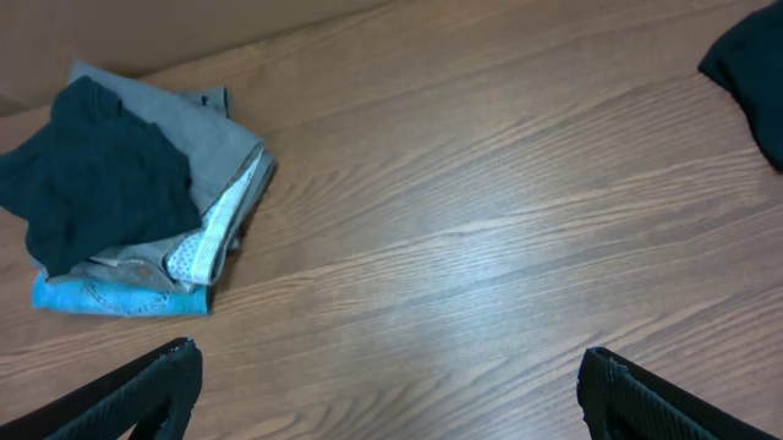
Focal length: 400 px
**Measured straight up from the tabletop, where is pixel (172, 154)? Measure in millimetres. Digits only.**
100

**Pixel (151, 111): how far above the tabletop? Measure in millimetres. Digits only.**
96

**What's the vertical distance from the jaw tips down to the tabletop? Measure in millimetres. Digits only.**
388

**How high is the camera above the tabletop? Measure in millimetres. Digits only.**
488

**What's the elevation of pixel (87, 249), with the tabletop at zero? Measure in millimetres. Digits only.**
118

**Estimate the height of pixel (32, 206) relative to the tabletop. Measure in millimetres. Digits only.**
138

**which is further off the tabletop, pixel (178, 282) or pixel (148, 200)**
pixel (148, 200)

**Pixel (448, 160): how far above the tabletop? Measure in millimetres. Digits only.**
0

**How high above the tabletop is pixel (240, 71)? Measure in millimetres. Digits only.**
0

